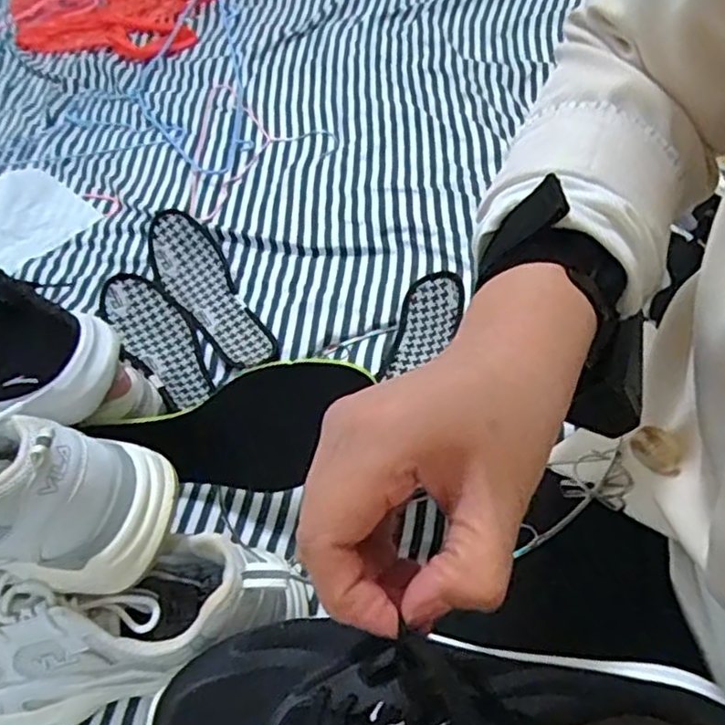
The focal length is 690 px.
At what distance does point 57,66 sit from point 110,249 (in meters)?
0.395

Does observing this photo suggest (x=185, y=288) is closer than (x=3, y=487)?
No

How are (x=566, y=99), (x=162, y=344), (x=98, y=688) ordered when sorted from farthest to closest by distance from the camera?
(x=162, y=344) → (x=98, y=688) → (x=566, y=99)

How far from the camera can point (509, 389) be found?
24.4 centimetres

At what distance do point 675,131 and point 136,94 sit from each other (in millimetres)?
809

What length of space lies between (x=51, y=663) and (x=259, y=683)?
166 millimetres

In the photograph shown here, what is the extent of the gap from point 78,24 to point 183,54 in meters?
0.176

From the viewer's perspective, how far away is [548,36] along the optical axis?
95.4cm

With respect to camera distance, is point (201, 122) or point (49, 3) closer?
point (201, 122)

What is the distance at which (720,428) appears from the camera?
277 millimetres

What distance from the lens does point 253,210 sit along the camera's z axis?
78.7 cm

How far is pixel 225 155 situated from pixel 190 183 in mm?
59

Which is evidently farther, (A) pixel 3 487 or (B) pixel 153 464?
(B) pixel 153 464

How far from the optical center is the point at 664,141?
1.061ft

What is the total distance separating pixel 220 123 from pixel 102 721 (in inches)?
27.91

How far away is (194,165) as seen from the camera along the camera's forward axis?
83.9 cm

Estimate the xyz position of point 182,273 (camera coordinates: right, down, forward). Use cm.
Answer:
(-19.3, -9.5, 72.7)

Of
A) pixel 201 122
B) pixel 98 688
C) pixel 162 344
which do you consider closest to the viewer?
pixel 98 688

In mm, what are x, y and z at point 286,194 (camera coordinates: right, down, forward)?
(-91, -199, 809)

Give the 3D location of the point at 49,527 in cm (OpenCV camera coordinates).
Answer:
(-17.6, 9.3, 38.2)

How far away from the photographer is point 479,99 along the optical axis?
2.897ft

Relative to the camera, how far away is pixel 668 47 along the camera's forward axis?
11.99 inches

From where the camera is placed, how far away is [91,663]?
0.424 meters
